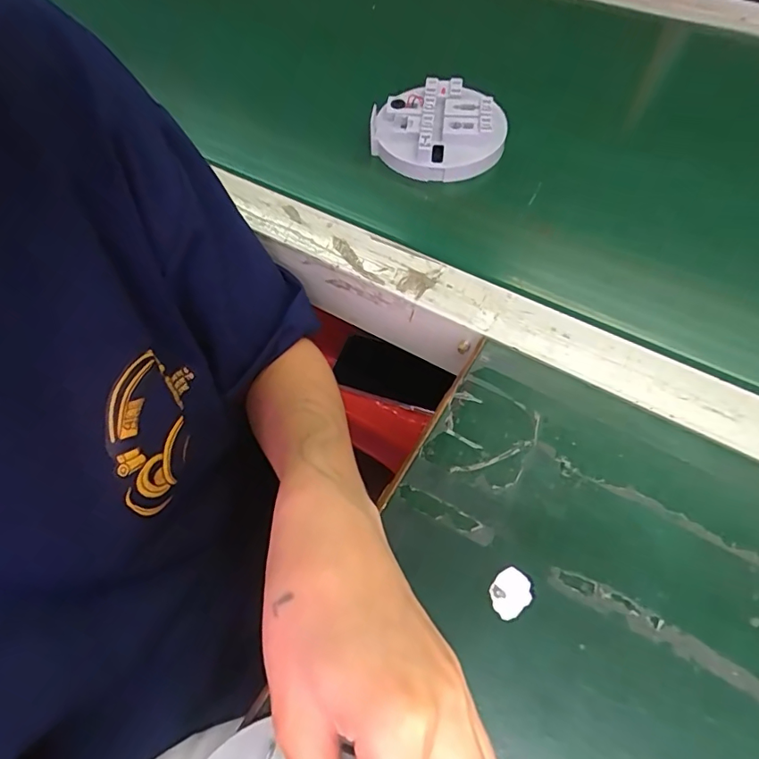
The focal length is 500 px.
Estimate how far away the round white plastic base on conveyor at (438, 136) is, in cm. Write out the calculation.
Endpoints: (369, 130), (508, 130)
Real span ≈ 10.8 cm
Apparent span = 508 - 369 = 139 px
Distance from the camera = focal length × real span / apparent span = 500 × 10.8 / 139 = 38.8 cm
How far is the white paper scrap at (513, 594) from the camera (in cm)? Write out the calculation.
Endpoints: (527, 575), (493, 610)
Real span ≈ 2.2 cm
Apparent span = √((527 - 493)² + (610 - 575)²) = 49 px
Distance from the camera = focal length × real span / apparent span = 500 × 2.2 / 49 = 22.4 cm
